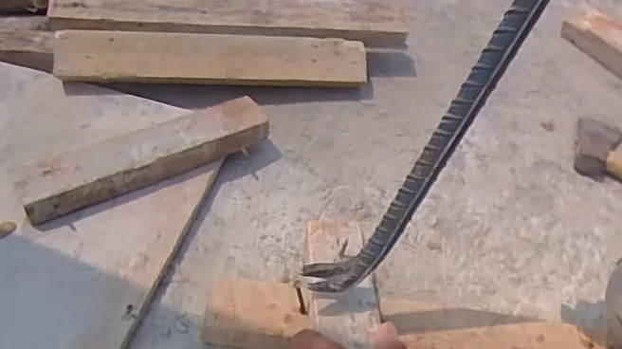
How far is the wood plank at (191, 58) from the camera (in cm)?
71.8
